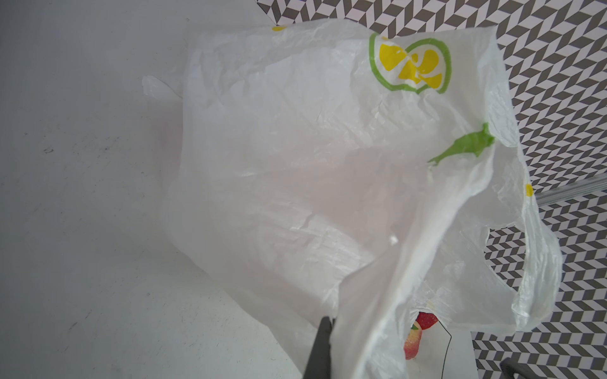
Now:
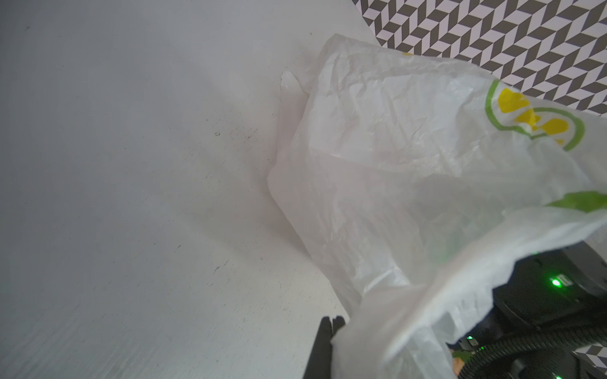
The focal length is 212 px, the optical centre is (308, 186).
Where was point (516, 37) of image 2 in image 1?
[404, 19]
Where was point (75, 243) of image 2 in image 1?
out of view
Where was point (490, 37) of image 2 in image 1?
[383, 20]
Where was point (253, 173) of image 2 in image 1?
[121, 194]
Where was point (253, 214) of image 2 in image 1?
[128, 244]
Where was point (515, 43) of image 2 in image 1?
[404, 24]
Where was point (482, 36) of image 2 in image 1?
[376, 20]
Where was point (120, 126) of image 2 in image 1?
out of view
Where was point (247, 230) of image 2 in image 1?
[120, 266]
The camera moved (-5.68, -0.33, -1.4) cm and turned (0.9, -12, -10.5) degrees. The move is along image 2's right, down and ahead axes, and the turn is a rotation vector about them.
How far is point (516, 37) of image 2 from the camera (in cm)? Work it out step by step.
In image 1: (404, 19)
Lens distortion: small, but non-square pixels can throw off triangulation
Depth by eye ≈ 42.0 cm
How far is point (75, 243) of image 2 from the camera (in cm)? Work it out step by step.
In image 1: out of view, so can't triangulate
Depth by eye ≈ 13.6 cm
